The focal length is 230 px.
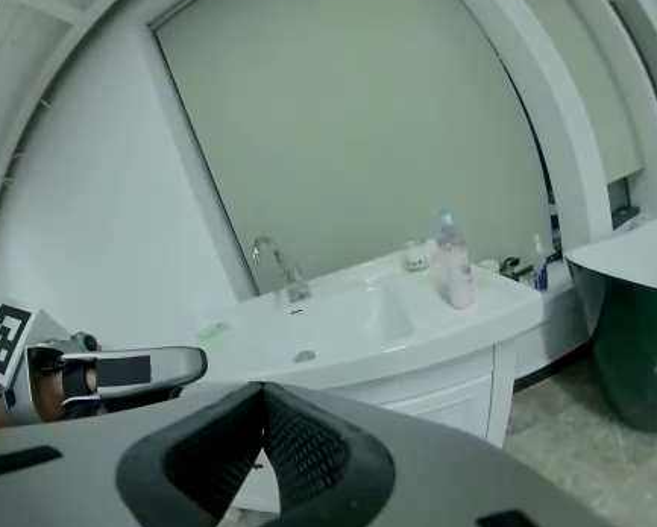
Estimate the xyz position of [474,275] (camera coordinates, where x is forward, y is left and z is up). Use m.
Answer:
(0.505, -0.332, -0.025)

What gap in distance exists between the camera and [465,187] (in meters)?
0.949

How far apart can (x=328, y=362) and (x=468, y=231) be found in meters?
0.925

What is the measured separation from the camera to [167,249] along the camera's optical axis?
33.35 inches

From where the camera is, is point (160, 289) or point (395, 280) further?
point (160, 289)

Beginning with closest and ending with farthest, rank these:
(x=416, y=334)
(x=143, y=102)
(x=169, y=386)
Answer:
(x=169, y=386)
(x=416, y=334)
(x=143, y=102)

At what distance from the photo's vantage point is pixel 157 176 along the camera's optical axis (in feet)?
2.569

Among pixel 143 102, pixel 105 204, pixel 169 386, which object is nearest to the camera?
pixel 169 386

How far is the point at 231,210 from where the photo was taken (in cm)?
98.8

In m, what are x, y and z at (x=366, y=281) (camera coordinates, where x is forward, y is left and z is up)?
(0.772, -0.126, -0.060)

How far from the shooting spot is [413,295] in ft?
1.876

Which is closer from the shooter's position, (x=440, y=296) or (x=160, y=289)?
(x=440, y=296)

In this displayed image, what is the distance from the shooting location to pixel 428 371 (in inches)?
15.29

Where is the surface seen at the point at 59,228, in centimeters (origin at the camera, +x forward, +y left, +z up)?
(84.6, 171.4, 25.8)

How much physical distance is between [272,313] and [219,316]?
10.09 inches

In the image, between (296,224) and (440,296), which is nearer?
(440,296)

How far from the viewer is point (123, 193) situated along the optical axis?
79.7 centimetres

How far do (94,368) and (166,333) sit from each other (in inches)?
42.56

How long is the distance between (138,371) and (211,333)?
71.2 cm

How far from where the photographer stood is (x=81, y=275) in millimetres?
901

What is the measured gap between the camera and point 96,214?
82.1 cm

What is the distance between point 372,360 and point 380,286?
0.387 meters

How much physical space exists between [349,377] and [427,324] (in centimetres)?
18.3
